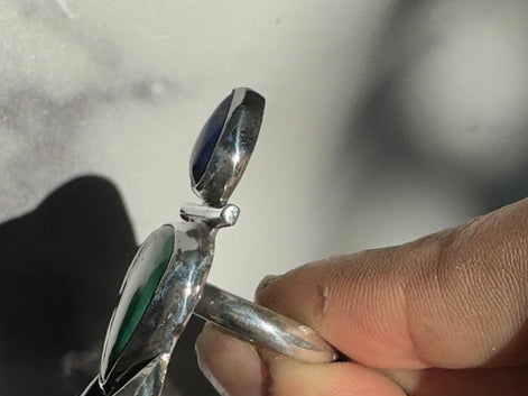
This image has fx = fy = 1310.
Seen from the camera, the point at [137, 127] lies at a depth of 8.0 inches.
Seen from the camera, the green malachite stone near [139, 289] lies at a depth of 6.2 inches.
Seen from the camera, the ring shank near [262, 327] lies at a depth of 6.8 inches.
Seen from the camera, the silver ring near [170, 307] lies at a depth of 6.1 inches.
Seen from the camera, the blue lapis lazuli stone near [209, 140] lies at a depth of 6.5 inches.
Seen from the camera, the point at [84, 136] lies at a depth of 7.9 inches.
